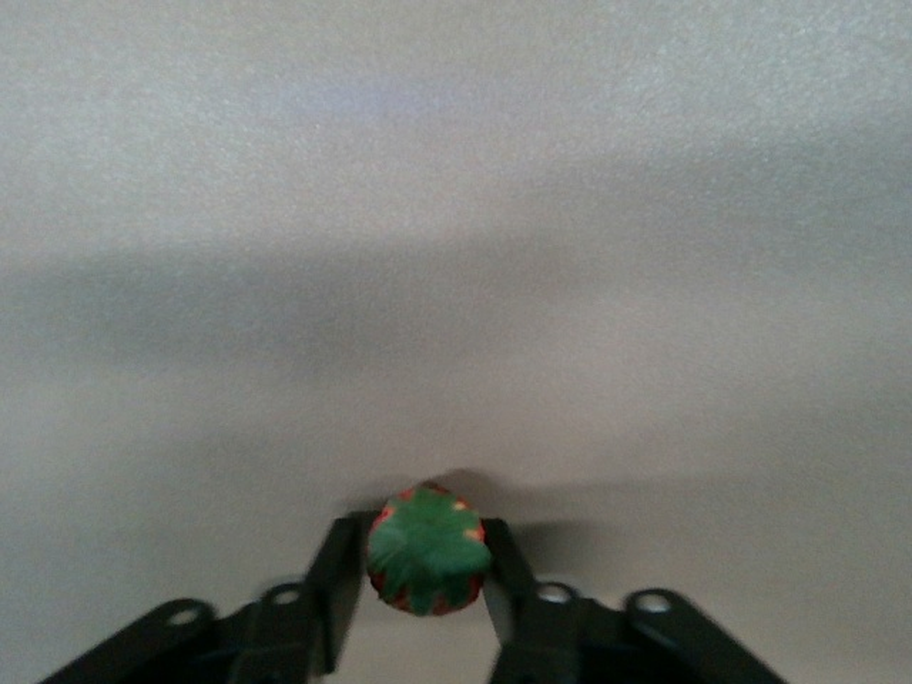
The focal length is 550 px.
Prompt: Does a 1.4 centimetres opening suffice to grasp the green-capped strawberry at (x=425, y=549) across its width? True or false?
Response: False.

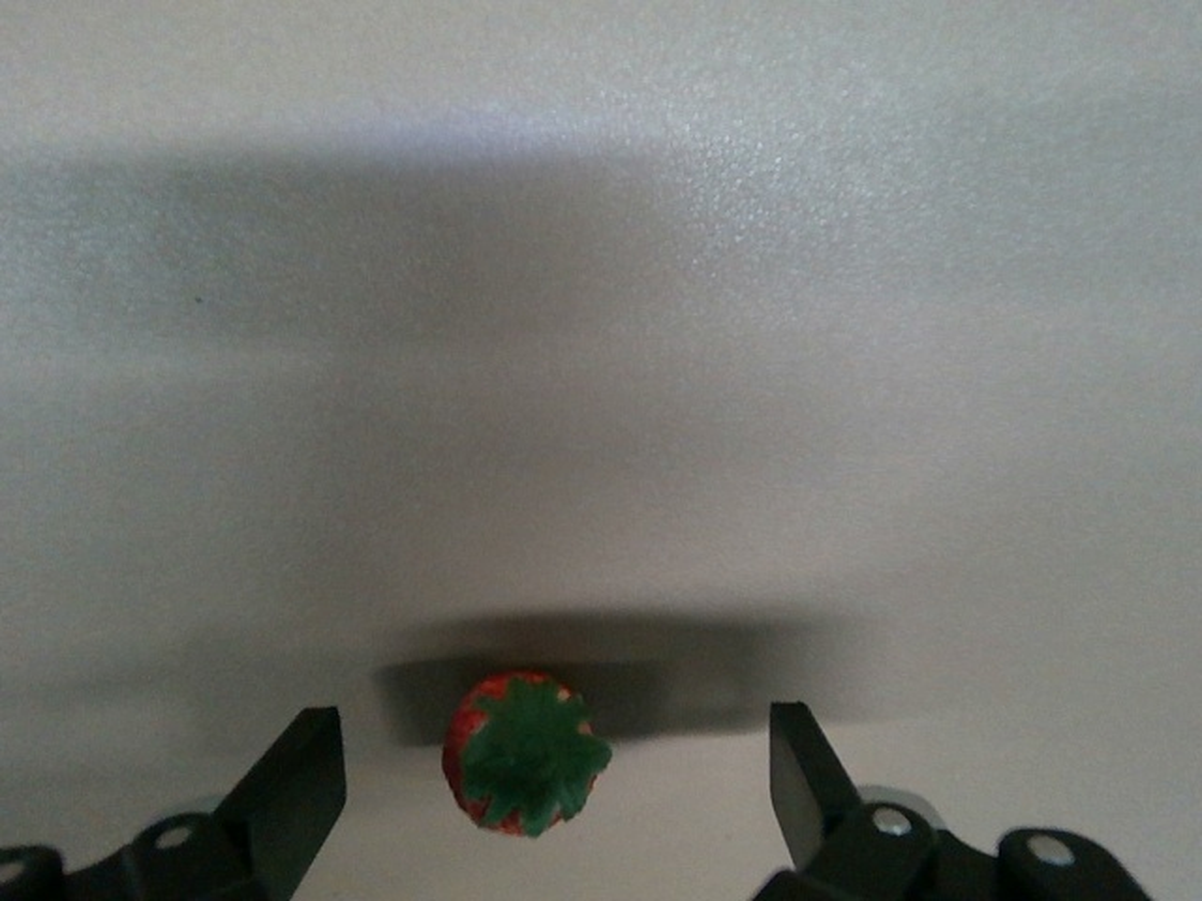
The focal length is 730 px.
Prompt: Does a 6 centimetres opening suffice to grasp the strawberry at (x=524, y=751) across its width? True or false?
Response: True.

